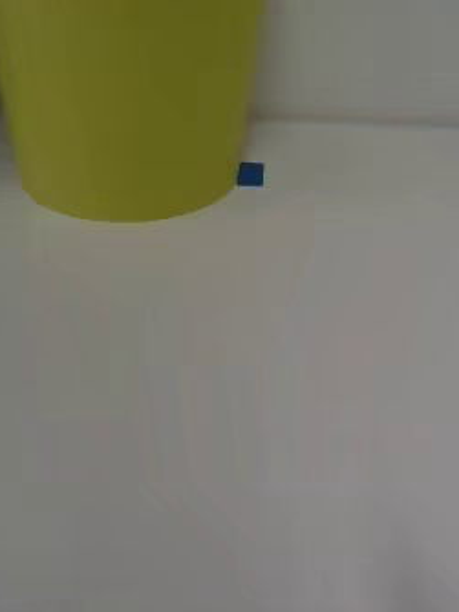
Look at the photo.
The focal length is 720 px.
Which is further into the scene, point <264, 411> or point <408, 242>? Point <408, 242>.
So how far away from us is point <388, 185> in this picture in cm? About 51.0 cm.
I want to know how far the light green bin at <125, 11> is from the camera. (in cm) About 37.2 cm.
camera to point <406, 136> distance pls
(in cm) About 58.2 cm.
